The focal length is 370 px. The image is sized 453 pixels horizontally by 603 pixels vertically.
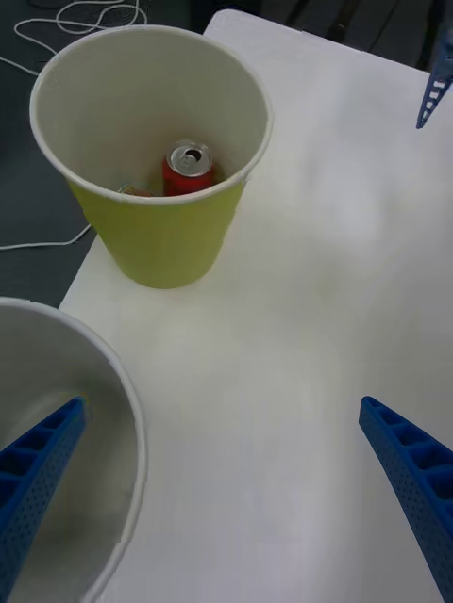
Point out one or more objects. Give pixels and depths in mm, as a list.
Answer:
- red can (186,167): 415 mm

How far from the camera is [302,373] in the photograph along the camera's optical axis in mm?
495

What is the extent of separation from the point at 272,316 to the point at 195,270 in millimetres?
127

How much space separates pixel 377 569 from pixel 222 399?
0.260m

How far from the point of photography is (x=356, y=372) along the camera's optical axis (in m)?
0.506

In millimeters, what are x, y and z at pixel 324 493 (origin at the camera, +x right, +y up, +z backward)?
(119, -229, -443)

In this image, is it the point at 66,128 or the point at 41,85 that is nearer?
the point at 41,85

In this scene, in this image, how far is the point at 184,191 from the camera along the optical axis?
1.384ft

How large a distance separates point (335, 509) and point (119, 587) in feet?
0.832

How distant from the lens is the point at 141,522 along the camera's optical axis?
16.10 inches

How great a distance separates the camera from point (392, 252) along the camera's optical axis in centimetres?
58.7

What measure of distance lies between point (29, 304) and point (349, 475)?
411 mm

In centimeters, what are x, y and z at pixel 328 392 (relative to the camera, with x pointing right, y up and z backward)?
(13.8, -11.8, -49.1)

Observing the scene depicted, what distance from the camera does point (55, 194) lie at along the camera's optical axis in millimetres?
1423

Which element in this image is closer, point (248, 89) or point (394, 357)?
point (248, 89)

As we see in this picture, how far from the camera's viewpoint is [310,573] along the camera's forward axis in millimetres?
410

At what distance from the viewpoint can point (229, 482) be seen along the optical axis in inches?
17.12

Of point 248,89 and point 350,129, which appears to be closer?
point 248,89
